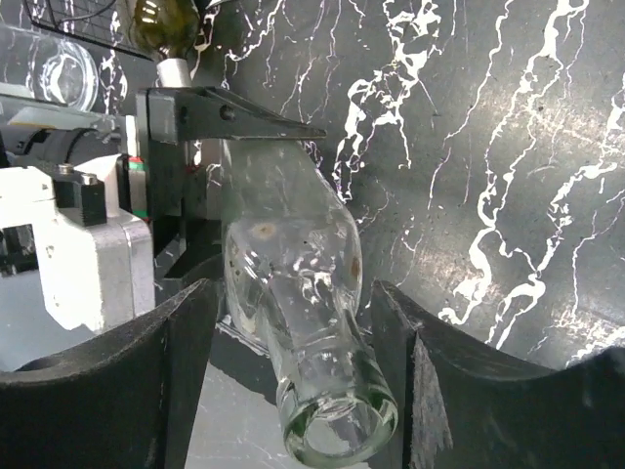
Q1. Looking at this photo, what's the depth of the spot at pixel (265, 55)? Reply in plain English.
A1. It's about 41.9 centimeters away.

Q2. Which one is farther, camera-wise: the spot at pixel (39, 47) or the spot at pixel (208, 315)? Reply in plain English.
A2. That's the spot at pixel (39, 47).

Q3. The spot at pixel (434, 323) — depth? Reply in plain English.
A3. Roughly 10.2 centimeters.

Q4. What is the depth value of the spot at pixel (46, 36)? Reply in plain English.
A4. 55.3 centimeters, roughly.

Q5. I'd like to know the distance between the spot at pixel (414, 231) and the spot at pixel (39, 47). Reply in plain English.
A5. That's roughly 54.5 centimeters.

